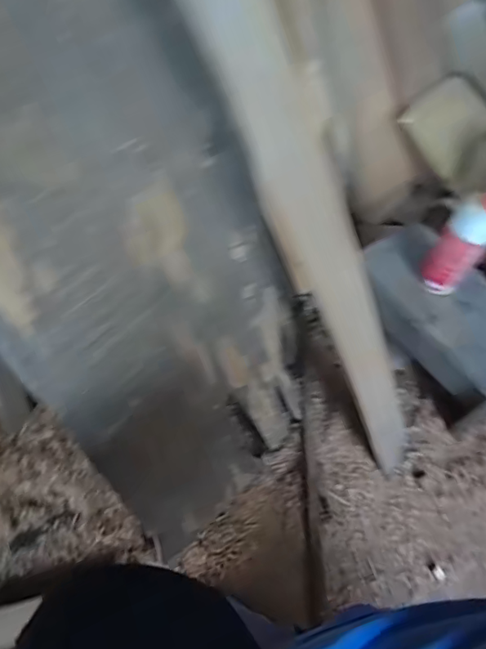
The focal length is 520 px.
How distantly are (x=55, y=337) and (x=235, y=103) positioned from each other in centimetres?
27.6

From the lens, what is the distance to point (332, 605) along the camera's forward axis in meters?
0.796

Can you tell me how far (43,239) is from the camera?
0.475m

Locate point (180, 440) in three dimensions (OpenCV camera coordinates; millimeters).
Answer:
(-88, 163, 722)

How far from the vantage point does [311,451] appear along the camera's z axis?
36.07 inches

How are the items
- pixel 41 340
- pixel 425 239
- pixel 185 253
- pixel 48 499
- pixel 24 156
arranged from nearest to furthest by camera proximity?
1. pixel 24 156
2. pixel 41 340
3. pixel 185 253
4. pixel 48 499
5. pixel 425 239

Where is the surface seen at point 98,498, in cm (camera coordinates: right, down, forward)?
(-24.5, 29.4, 86.4)

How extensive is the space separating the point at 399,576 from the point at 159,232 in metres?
0.669

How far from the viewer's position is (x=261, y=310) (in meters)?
0.759

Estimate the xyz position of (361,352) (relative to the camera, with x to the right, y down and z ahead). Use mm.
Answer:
(155, 37, 676)

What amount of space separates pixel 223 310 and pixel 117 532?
1.424 feet

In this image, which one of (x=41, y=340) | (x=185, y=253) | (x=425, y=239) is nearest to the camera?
(x=41, y=340)

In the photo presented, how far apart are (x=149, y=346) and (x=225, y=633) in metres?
0.313

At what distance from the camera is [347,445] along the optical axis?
0.938 metres

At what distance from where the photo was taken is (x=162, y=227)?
1.886 ft

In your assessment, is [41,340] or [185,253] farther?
[185,253]

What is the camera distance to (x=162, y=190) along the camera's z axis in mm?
563

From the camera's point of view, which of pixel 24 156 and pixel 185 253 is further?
pixel 185 253

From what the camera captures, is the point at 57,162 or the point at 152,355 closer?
the point at 57,162

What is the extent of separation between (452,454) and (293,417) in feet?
0.989

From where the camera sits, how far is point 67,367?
20.59 inches

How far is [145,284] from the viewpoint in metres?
0.572

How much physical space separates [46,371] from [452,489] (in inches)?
28.88
